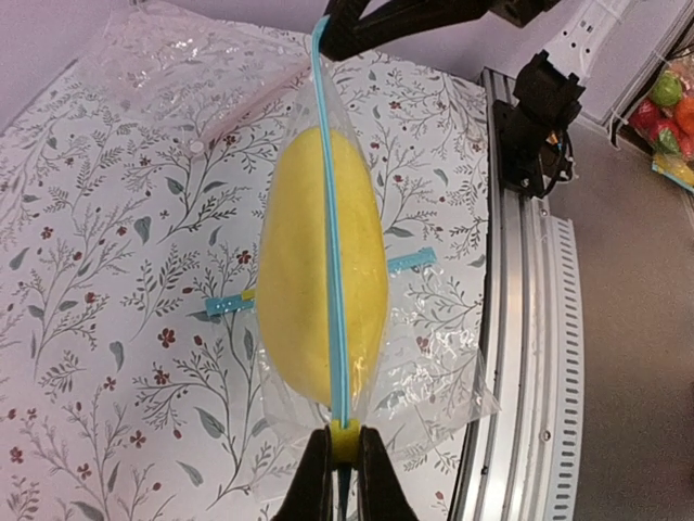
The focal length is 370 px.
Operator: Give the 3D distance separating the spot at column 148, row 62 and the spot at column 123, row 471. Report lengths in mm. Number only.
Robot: 565
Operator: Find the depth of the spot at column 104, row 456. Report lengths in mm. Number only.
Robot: 232
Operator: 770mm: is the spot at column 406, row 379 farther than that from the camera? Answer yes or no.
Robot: no
